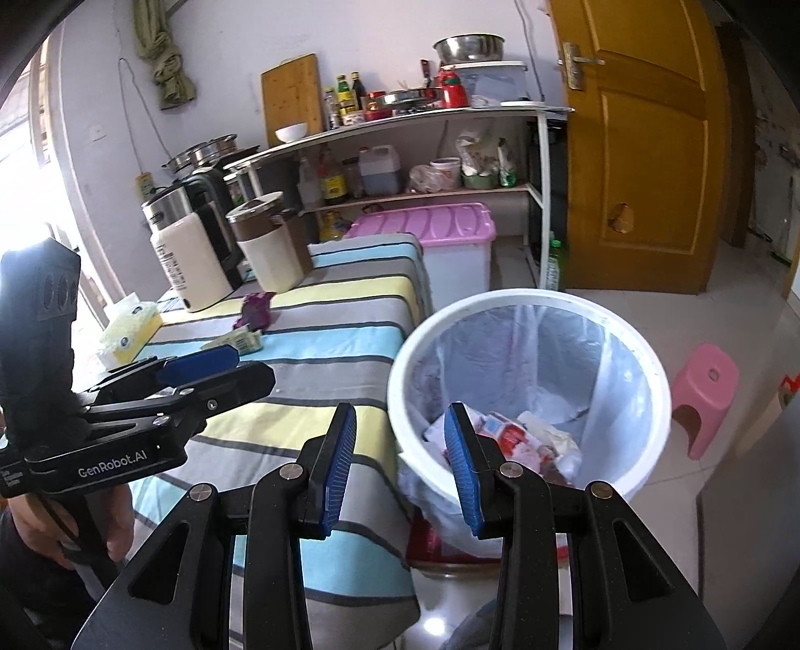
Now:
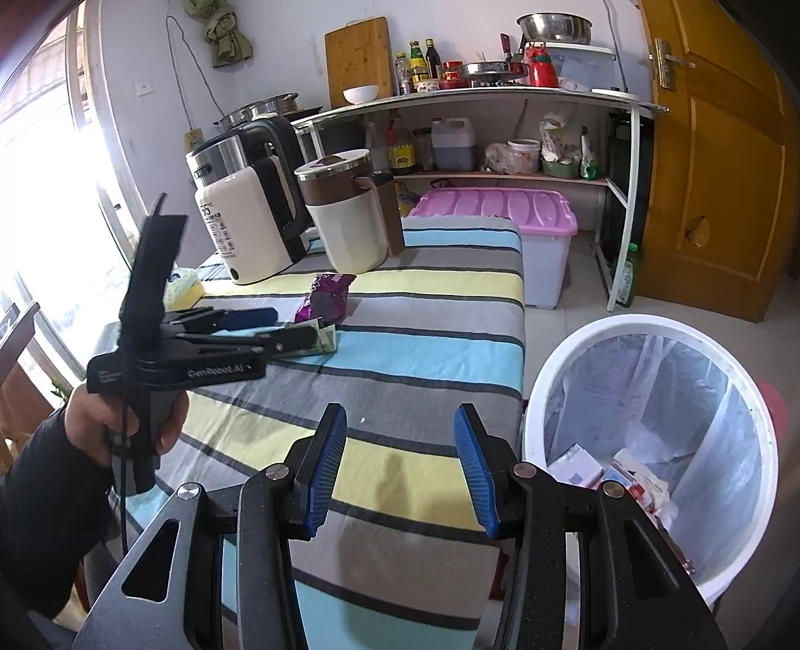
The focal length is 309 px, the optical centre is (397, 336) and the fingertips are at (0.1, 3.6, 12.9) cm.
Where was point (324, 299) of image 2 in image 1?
[252, 311]
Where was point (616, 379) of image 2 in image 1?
[497, 348]
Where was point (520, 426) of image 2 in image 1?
[388, 382]
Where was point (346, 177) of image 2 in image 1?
[264, 216]
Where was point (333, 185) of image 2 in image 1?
[256, 224]
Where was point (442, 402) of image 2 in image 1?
[333, 371]
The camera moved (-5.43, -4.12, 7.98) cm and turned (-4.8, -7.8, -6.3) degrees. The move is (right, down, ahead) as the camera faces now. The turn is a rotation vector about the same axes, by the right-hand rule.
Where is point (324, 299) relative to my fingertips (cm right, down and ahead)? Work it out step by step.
Same point in image 1: (252, 311)
Lens distortion: too large to triangulate
Depth ≈ 27.1 cm
Right of the camera ≈ -6.6 cm
Down from the camera ≈ -3.3 cm
From the fingertips = (right, down, depth) - fingertips = (-6.6, -3.3, 27.1) - (0.1, 3.6, 12.9) = (-6.7, -6.9, 14.2) cm
Between the fingers? no
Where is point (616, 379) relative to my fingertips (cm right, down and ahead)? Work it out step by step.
Same point in image 1: (497, 348)
Lens distortion: too large to triangulate
Depth ≈ 24.0 cm
Right of the camera ≈ 21.1 cm
Down from the camera ≈ 4.1 cm
From the fingertips = (right, down, depth) - fingertips = (21.1, 4.1, 24.0) - (0.1, 3.6, 12.9) = (21.0, 0.5, 11.1) cm
Between the fingers? no
